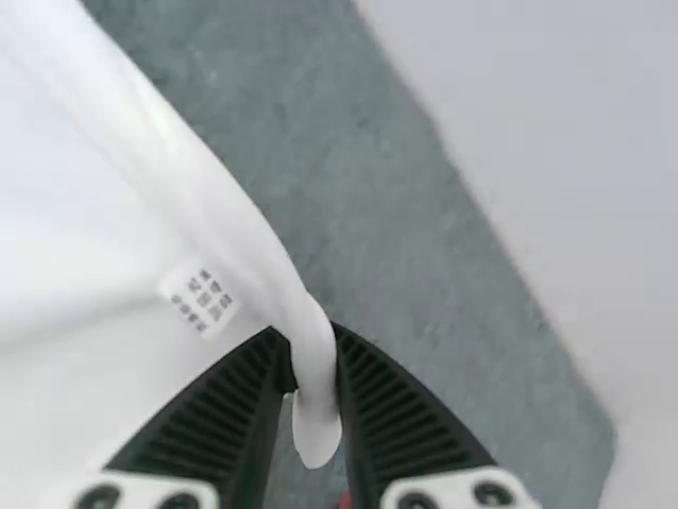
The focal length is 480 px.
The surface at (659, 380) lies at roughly 42.2 cm from the camera.
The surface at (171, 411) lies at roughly 9.1 cm from the camera.
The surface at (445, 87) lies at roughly 31.9 cm from the camera.
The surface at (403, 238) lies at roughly 31.0 cm from the camera.
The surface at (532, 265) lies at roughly 39.2 cm from the camera.
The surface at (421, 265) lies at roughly 32.0 cm from the camera.
